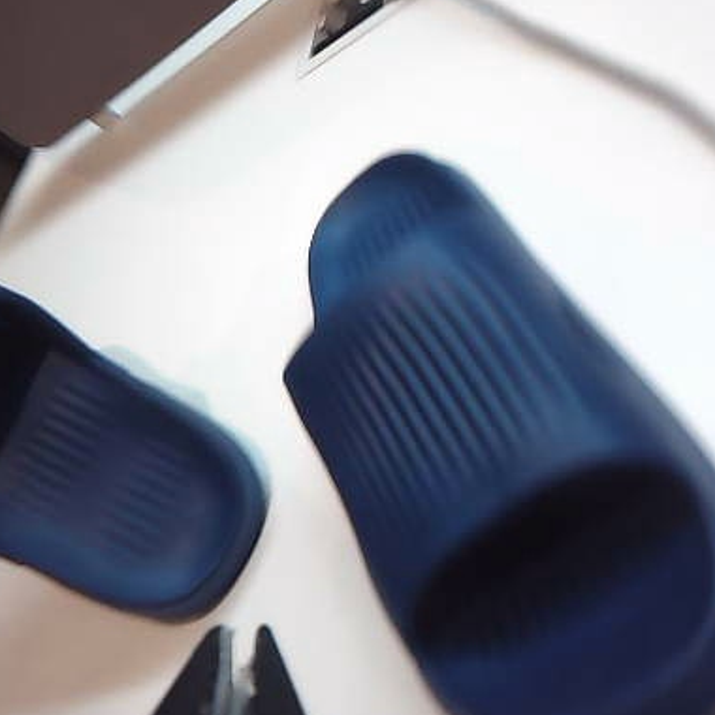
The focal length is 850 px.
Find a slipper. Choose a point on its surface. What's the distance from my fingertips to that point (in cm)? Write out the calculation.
Where the fingertips would meet: at (241, 637), depth ≈ 9.6 cm
Slipper: at (563, 559), depth ≈ 24.5 cm
Forward = object depth - fingertip depth = 24.5 - 9.6 = 14.9 cm
Right of the fingertips ≈ 7.8 cm
Down from the fingertips ≈ 3.6 cm
Straight-line distance = √(forward² + right² + down²) = √(14.9² + 7.8² + 3.6²) = 17.2 cm
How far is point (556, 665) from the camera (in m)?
0.227
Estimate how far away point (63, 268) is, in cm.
76.3
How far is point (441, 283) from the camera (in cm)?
26.5
